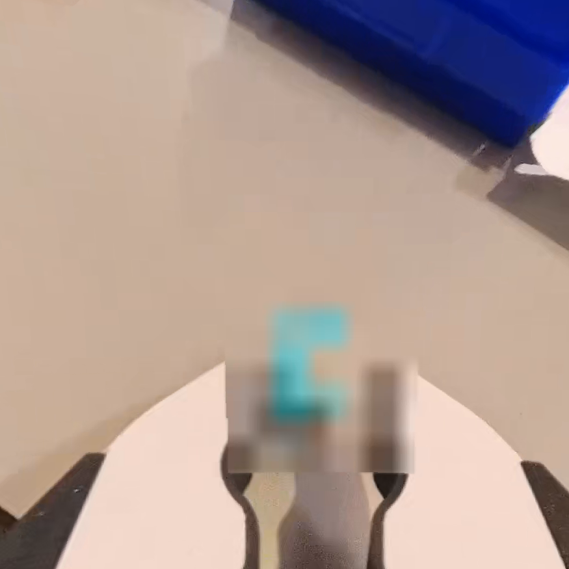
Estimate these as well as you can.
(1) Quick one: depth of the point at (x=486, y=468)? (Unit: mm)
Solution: 86
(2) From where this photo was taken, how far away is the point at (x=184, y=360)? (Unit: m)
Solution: 0.172
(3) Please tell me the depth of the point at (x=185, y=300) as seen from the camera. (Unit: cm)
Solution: 18.9
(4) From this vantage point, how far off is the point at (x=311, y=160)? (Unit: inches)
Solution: 10.2
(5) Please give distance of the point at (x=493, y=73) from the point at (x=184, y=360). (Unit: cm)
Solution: 20.5
